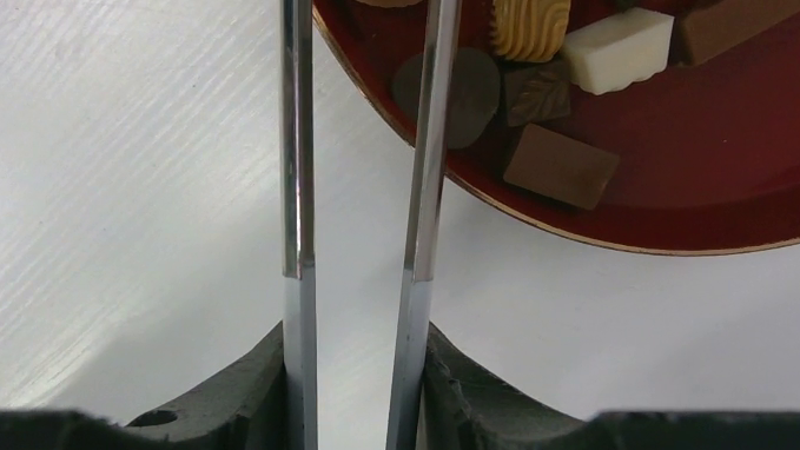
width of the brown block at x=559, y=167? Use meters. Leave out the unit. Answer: 0.02
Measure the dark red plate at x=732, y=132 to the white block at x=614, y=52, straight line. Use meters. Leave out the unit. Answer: 0.07
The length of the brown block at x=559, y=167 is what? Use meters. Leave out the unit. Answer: 0.04
